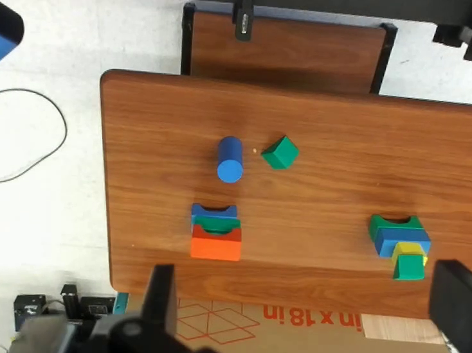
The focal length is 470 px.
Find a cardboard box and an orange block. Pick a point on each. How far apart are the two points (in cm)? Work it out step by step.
Cardboard box: pixel (292, 344), depth ≈ 70.6 cm
Orange block: pixel (213, 246), depth ≈ 61.5 cm
Gap across the image ≈ 19.0 cm
Depth gap = 70.6 − 61.5 = 9.1 cm
Total distance = √(gap across the image² + depth gap²) = √(19.0² + 9.1²) = 21.1 cm
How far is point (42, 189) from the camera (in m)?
1.537
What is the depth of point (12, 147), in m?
1.444
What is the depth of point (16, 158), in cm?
146.9
